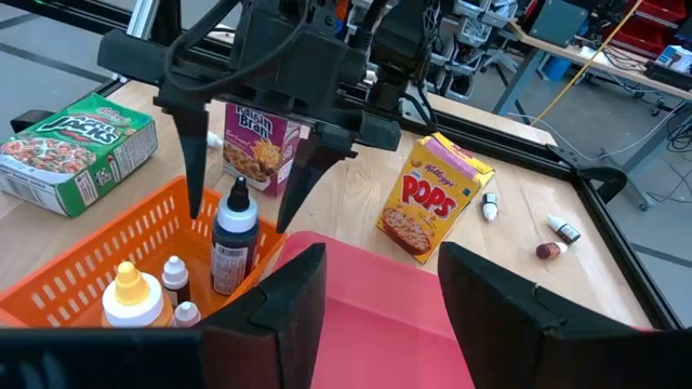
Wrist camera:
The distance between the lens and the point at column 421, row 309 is 0.3 m.
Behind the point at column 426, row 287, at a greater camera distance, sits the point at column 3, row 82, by 1.4 m.
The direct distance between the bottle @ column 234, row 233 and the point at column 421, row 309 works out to 0.2 m.
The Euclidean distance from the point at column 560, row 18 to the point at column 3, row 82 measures 2.8 m.
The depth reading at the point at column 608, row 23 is 2.1 m.
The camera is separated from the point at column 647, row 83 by 1.9 m.
